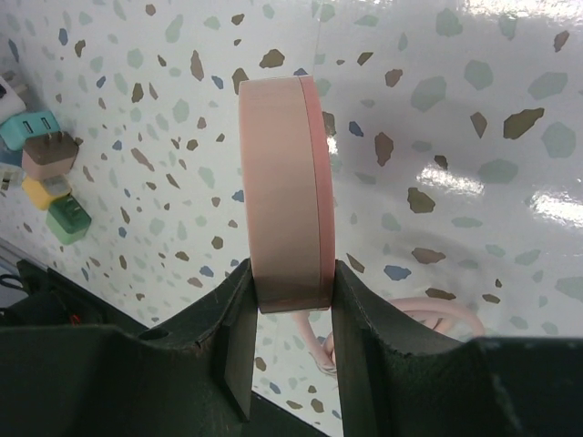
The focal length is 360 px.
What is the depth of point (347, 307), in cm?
10.6
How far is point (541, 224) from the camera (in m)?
0.198
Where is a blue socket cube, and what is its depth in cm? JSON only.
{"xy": [23, 127], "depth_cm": 35.3}
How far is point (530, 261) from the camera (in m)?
0.209
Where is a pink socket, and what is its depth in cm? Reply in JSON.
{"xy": [284, 147], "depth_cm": 11.2}
